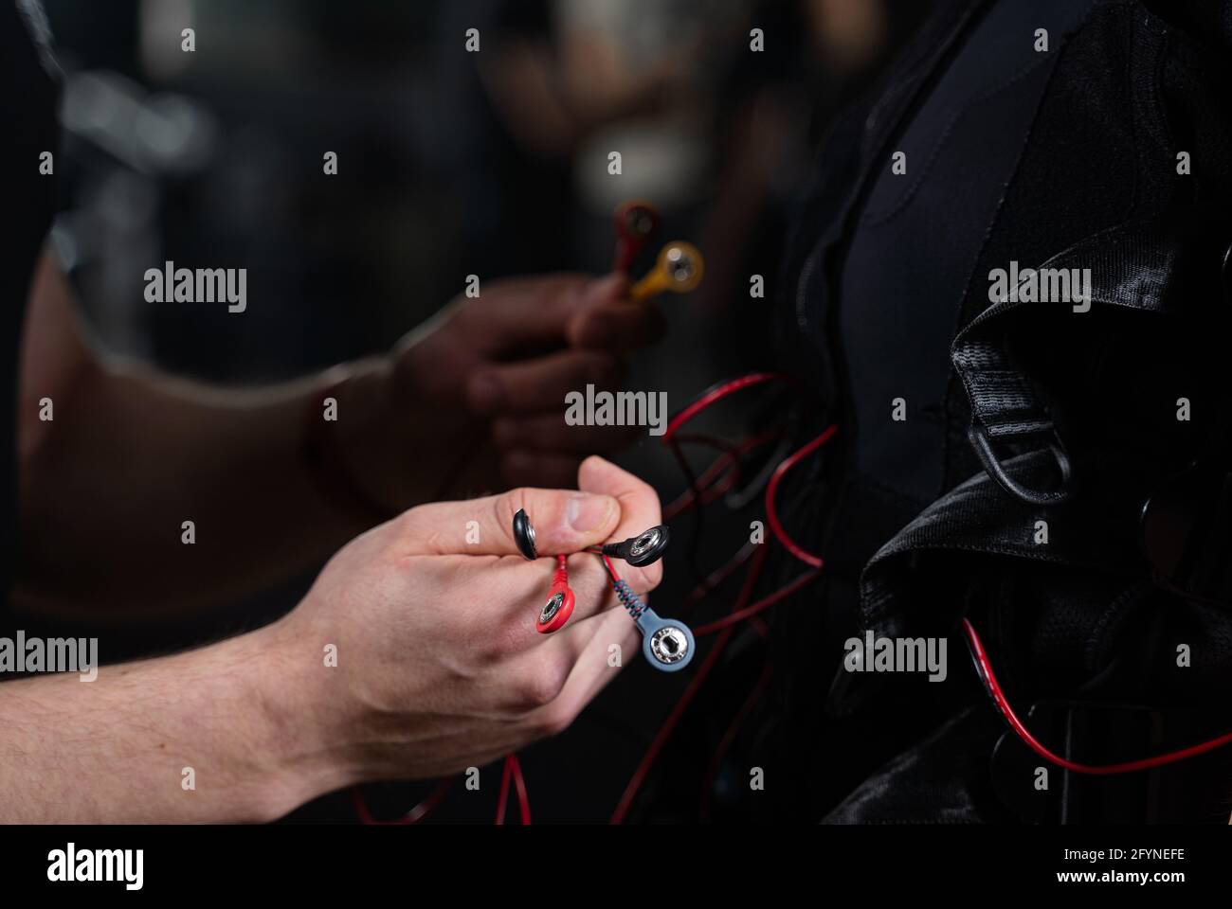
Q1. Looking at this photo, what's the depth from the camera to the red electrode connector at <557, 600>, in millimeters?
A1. Approx. 425 mm

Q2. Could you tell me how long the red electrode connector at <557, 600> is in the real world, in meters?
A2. Approx. 0.024 m

